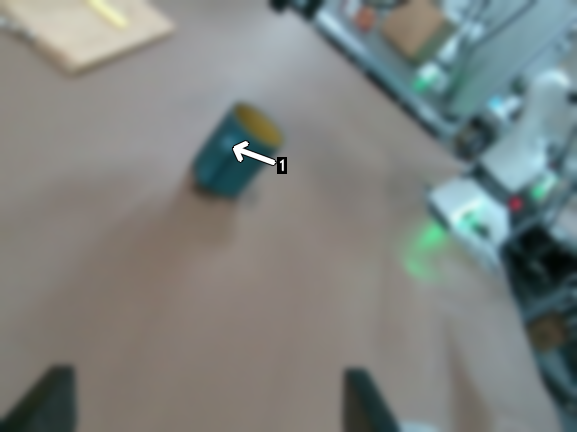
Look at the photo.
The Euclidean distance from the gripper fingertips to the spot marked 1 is 379 mm.
